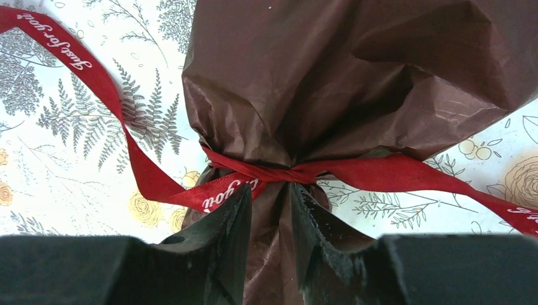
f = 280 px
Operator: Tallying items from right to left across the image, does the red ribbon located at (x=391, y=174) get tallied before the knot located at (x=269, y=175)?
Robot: Yes
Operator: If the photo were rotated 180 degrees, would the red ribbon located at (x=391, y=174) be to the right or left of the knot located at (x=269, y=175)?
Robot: Left
